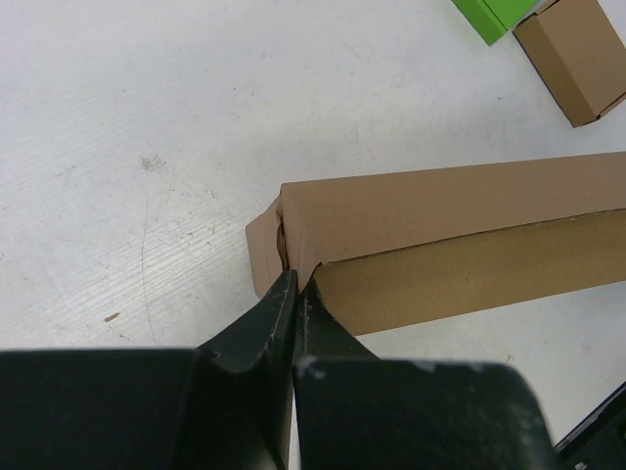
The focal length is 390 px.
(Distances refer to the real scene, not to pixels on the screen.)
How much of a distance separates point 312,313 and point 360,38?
0.35 metres

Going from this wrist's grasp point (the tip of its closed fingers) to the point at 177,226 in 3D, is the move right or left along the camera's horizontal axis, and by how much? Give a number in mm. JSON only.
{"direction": "left", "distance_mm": 107}

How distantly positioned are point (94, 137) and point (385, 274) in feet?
0.87

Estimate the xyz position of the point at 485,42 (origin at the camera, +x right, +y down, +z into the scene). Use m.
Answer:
(0.186, -0.209, 0.405)

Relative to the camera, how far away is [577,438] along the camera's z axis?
1.309ft

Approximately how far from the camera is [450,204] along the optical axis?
0.508 feet

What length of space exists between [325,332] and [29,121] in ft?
1.09

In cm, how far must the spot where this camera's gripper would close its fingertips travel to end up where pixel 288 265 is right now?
1.4

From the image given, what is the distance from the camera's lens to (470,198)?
0.520 feet

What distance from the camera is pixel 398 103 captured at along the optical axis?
377mm

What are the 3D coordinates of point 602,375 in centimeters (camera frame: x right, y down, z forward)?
(31.7, 14.8, 41.5)

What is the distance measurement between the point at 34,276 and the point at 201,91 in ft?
0.66

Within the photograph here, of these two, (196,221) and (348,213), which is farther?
(196,221)

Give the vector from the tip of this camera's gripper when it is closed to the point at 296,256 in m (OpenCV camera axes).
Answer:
(0.000, -0.011, 0.000)

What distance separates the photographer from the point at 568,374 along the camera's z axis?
40.5 centimetres

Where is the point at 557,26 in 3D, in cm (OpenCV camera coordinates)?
(25.5, -22.0, 39.4)

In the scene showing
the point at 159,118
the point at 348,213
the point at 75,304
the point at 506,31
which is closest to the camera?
the point at 348,213

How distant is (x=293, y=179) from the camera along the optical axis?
0.35 m

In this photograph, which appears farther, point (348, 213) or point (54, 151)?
point (54, 151)

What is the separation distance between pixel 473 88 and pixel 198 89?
277mm

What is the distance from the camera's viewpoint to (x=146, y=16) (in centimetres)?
32.7

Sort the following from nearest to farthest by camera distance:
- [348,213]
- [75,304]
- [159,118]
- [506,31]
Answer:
[348,213] → [75,304] → [159,118] → [506,31]

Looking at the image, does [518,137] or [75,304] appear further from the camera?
[518,137]

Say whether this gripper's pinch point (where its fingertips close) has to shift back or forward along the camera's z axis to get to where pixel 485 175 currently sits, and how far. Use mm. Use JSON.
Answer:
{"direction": "forward", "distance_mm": 21}

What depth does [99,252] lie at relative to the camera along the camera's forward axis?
0.31 metres

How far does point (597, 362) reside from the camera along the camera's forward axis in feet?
1.36

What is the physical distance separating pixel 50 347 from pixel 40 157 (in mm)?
150
